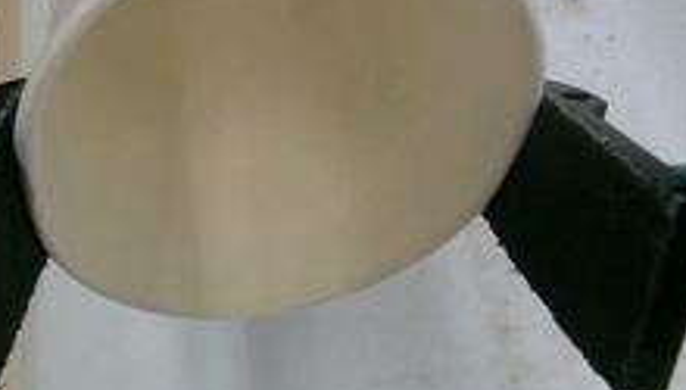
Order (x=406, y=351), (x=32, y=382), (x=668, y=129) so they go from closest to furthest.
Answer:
1. (x=32, y=382)
2. (x=406, y=351)
3. (x=668, y=129)

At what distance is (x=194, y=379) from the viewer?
196 mm

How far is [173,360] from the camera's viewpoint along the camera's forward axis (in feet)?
0.65

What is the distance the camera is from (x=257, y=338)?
20.4 centimetres

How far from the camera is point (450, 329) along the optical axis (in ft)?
0.70

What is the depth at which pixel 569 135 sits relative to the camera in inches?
3.48

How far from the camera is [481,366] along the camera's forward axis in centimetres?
21.2

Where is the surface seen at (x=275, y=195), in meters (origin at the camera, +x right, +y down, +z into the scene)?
(-0.011, 0.000, 0.109)

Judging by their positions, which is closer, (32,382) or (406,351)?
(32,382)

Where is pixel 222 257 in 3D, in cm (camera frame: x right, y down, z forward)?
(-1.9, 1.0, 10.4)

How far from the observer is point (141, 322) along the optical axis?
20.0 centimetres

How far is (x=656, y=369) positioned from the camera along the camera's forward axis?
0.09 metres

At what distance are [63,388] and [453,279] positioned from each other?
12.2cm

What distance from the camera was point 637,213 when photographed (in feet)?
0.26

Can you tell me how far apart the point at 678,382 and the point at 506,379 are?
0.163 ft

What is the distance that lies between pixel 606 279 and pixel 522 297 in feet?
0.46

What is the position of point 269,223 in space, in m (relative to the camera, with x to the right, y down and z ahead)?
(-0.012, 0.004, 0.108)

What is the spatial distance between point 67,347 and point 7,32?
0.12 m

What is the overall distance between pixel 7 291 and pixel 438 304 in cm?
15.7

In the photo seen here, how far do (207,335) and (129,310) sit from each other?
25 mm

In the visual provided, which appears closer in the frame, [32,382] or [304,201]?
[304,201]

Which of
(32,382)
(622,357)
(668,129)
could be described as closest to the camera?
(622,357)
